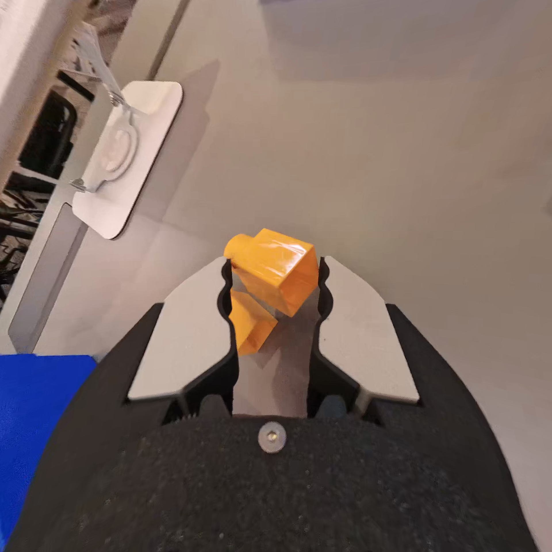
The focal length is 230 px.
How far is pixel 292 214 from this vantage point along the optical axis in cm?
19.2

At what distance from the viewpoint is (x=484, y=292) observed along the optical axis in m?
0.128

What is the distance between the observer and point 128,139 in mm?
319

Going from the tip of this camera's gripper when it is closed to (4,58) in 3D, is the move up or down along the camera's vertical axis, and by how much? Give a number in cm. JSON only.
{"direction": "up", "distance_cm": 15.0}

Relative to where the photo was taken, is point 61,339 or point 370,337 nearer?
point 370,337

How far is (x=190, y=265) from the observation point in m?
0.236

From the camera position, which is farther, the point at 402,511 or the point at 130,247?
the point at 130,247

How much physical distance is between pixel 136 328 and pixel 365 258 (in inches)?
5.49

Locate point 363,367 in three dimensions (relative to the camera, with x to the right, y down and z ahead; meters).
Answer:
(0.026, 0.027, 0.067)

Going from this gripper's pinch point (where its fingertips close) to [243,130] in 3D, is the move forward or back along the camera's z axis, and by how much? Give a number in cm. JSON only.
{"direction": "forward", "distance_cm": 9.4}

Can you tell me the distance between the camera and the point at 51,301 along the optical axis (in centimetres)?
36.0

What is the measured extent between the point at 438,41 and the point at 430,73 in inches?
0.97

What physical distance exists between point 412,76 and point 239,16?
0.239m

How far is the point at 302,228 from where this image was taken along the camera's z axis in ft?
0.612

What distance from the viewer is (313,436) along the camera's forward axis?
0.160ft

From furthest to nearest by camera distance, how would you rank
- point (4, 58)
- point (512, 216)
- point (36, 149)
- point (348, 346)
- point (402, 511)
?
point (36, 149) → point (4, 58) → point (512, 216) → point (348, 346) → point (402, 511)

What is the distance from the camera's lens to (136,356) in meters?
0.071

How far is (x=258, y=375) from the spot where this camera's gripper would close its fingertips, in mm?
96

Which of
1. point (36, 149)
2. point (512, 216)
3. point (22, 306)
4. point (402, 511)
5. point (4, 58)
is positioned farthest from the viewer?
point (36, 149)

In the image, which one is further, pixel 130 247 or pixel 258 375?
pixel 130 247

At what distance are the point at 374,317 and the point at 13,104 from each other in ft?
0.978

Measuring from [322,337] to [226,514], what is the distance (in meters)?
0.049

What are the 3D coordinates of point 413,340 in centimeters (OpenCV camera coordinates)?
(4.5, 2.1, 7.6)

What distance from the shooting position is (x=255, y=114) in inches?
9.16

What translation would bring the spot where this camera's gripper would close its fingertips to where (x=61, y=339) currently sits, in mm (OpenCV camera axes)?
(-301, 99, 183)

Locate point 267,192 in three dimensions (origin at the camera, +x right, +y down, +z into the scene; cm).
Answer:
(-0.8, -7.5, 20.8)

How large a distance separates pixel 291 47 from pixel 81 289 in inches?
15.36
